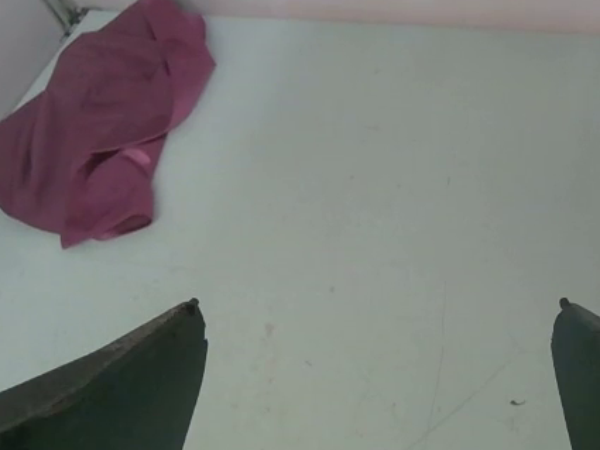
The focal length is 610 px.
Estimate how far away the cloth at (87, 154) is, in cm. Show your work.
Real size: about 32.3 cm
Edges: (22, 221), (205, 37)
Size in the image = sqrt((205 - 22)^2 + (221 - 37)^2) = 260 px
Distance = focal length * real size / size in the image = 610 * 32.3 / 260 = 75.8 cm
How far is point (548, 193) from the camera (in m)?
0.606
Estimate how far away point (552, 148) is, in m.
0.635
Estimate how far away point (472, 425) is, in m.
0.502
